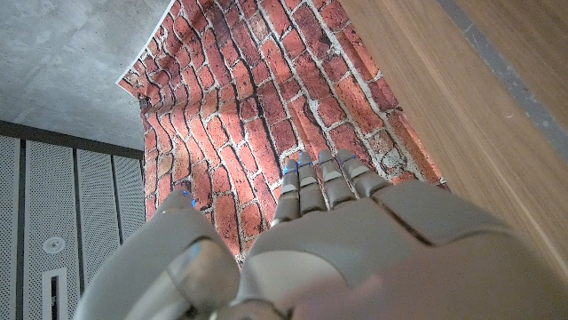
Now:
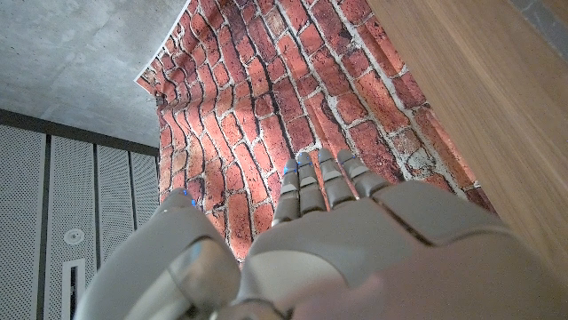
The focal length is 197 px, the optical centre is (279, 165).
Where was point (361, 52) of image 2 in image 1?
[340, 57]
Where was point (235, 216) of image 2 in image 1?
[222, 217]
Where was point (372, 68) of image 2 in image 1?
[350, 72]
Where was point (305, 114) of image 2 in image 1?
[288, 117]
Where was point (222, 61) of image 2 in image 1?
[206, 64]
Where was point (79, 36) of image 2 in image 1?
[55, 38]
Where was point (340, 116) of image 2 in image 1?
[321, 119]
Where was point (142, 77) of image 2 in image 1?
[124, 79]
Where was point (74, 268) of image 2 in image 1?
[55, 278]
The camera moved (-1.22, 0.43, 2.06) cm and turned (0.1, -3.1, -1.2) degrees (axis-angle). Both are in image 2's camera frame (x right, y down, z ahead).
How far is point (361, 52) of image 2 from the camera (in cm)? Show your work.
Same point in image 1: (340, 57)
Lens distortion: small, but non-square pixels can throw off triangulation
Depth ≈ 54.8 cm
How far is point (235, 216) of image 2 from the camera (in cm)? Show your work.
Same point in image 1: (222, 217)
Lens distortion: small
With the camera's turn undone = (222, 217) rotated by (-0.1, 3.1, 1.2) degrees = (232, 216)
Shift in x = 232 - 235 = -3 px, too small to triangulate
Depth ≈ 57.0 cm
